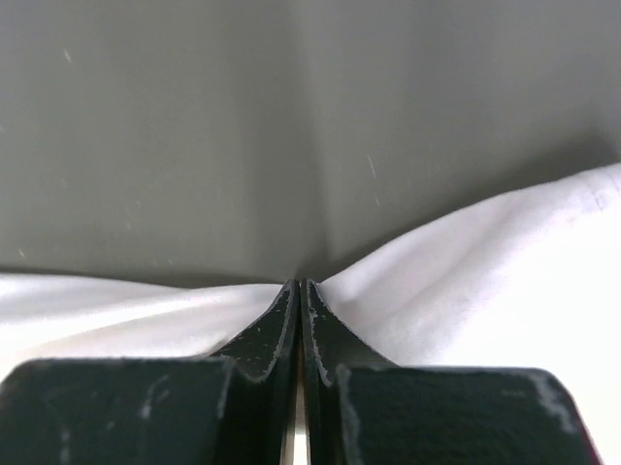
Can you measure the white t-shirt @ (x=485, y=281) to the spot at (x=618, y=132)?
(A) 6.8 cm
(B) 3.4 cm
A
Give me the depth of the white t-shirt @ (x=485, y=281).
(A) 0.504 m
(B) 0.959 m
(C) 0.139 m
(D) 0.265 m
C
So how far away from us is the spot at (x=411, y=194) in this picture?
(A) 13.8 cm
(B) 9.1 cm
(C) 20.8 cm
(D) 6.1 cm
A
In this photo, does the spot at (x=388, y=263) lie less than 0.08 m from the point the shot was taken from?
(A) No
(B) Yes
A
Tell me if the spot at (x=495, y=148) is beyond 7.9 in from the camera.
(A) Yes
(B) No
B
